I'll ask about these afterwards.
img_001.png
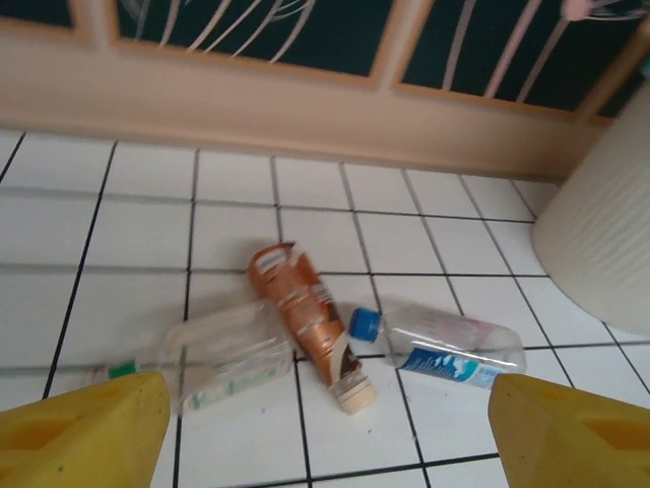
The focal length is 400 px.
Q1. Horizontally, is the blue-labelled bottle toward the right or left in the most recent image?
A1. Right.

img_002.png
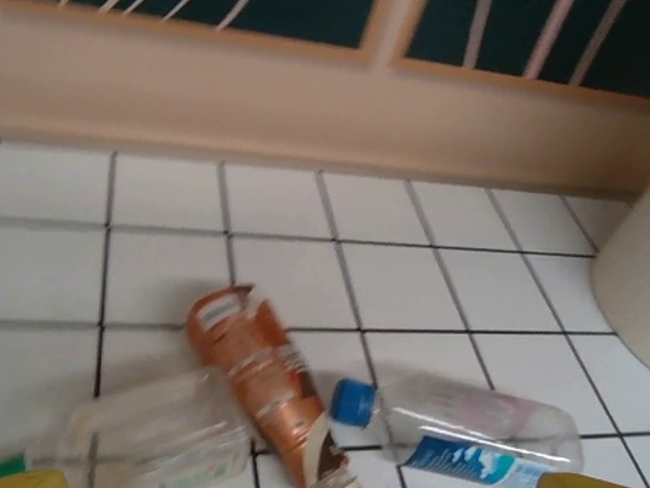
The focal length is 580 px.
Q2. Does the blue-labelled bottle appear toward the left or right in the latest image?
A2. Right.

